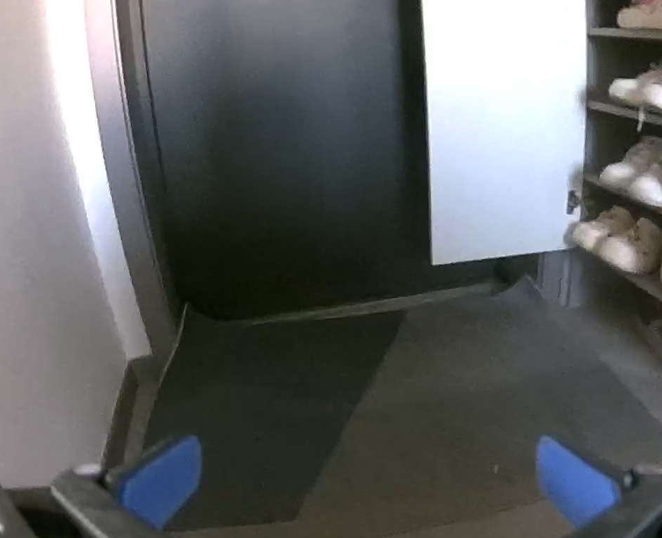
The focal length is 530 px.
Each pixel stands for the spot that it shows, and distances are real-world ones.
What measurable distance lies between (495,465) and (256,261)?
2.522ft

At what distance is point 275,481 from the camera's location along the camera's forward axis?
0.823m

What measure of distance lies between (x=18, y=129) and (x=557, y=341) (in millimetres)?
1160

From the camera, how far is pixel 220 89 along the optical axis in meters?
1.144

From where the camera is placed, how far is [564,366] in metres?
1.014

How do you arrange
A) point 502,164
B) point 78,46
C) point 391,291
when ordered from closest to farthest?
point 78,46 → point 502,164 → point 391,291

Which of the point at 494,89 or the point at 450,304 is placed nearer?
the point at 494,89

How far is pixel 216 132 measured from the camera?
3.874 feet

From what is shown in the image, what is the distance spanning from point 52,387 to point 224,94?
0.745 metres

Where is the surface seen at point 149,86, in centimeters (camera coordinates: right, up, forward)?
(-42.6, 42.9, 112.2)

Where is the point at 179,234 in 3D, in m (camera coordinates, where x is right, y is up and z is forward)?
(-0.378, 0.089, 1.266)

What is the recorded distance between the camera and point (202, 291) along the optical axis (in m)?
1.325

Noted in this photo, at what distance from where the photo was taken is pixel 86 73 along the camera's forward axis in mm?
925

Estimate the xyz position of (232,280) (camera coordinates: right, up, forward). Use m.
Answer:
(-0.251, -0.027, 1.321)

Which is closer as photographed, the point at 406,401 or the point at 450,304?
the point at 406,401

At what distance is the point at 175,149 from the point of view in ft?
3.892

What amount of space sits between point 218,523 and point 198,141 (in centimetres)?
83.6

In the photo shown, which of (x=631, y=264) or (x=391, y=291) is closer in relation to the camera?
(x=631, y=264)

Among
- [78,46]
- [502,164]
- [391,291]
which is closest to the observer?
[78,46]

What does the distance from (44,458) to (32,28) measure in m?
0.718

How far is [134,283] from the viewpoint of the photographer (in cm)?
110.8

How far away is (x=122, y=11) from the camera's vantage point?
3.158 feet

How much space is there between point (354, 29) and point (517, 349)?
813 mm
